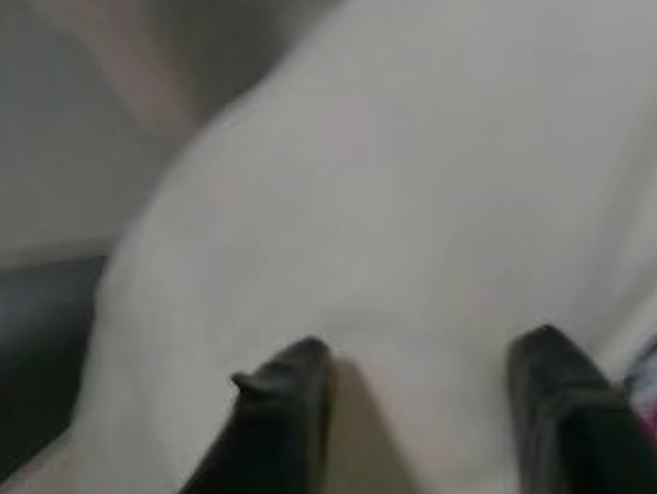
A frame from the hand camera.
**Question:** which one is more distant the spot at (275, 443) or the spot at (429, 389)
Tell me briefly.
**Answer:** The spot at (429, 389) is the more distant one.

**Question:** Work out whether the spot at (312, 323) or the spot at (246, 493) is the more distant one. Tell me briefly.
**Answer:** The spot at (312, 323) is further.

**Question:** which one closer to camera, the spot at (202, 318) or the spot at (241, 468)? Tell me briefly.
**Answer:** The spot at (241, 468) is the nearer one.

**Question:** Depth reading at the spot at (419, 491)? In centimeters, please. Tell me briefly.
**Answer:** It's 10.8 cm away.

